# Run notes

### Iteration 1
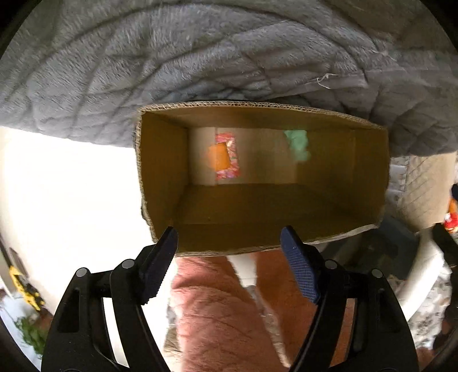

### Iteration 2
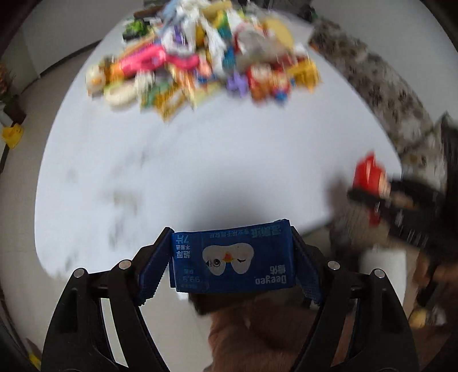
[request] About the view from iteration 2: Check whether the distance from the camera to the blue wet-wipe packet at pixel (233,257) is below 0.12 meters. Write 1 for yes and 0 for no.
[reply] 1
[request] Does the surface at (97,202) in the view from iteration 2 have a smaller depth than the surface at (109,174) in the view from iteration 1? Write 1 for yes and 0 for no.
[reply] 1
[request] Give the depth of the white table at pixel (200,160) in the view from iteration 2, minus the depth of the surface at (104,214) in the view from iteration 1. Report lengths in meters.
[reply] -0.389 meters
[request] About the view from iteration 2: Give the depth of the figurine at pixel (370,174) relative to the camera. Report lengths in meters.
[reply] roughly 0.132 meters
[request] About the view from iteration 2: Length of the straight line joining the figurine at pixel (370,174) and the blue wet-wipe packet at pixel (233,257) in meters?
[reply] roughly 0.150 meters
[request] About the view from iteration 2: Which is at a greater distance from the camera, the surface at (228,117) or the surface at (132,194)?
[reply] the surface at (228,117)
